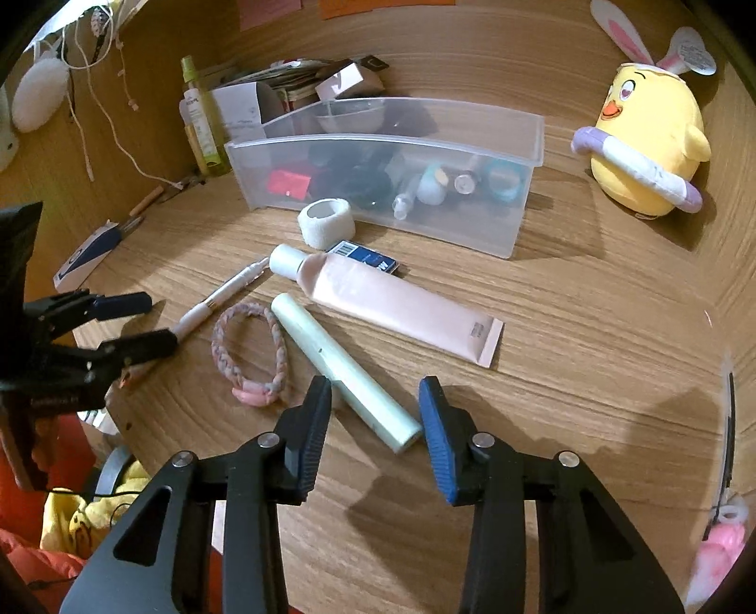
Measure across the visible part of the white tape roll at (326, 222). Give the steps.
Real size: about 3.8 cm
Edge pixels: (301, 233), (353, 215)
Size in the image = sqrt((353 - 301)^2 + (233 - 215)^2) = 55 px
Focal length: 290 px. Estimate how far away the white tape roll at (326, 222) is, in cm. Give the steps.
Distance from the camera = focal length * real size / size in the image = 290 * 3.8 / 55 = 20.0 cm
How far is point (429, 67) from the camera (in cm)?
29.1
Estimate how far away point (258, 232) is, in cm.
23.9
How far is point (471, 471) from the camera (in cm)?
6.8
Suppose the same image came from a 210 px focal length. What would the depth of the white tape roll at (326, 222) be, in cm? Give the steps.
Distance from the camera = focal length * real size / size in the image = 210 * 3.8 / 55 = 14.5 cm
